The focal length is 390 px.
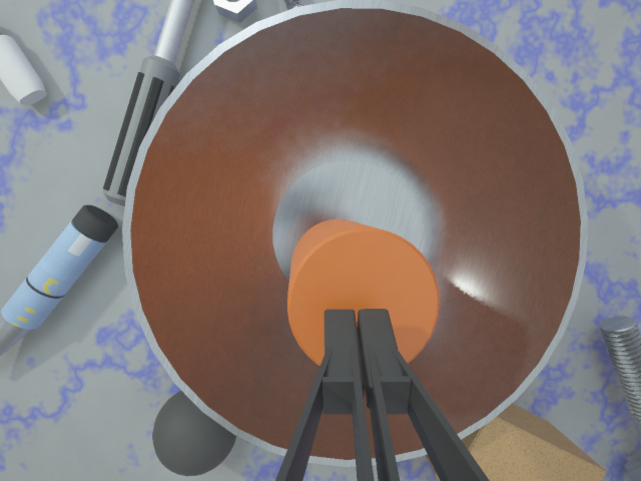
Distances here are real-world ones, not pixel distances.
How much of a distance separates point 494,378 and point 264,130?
151 mm

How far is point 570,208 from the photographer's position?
0.159 metres

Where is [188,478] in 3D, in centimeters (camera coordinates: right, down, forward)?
(-7.2, 13.0, 21.4)

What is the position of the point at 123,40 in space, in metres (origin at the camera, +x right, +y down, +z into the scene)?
(-0.097, -0.098, 0.192)

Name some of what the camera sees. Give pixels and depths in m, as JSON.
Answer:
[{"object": "screwdriver", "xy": [147, 99], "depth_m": 0.178}, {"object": "bowl", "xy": [367, 154], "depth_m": 0.199}, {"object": "box", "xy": [528, 450], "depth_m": 0.176}, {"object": "cylinder", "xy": [361, 283], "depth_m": 0.121}, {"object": "plug", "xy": [19, 73], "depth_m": 0.181}, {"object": "ball", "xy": [189, 438], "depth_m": 0.172}]

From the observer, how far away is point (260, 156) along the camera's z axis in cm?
18.9

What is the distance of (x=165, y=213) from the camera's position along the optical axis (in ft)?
0.532

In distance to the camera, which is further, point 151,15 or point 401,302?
point 151,15

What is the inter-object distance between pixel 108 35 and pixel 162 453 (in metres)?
0.199

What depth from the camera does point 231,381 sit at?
0.557 ft

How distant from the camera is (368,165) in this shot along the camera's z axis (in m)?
0.200

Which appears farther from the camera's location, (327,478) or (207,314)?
(327,478)

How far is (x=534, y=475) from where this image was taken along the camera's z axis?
0.177 metres

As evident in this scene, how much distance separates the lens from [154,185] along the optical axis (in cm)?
15.4

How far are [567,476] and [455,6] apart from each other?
9.16 inches

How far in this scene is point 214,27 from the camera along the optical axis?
194 millimetres

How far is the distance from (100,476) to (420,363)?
0.595ft

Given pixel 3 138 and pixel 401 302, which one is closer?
pixel 401 302
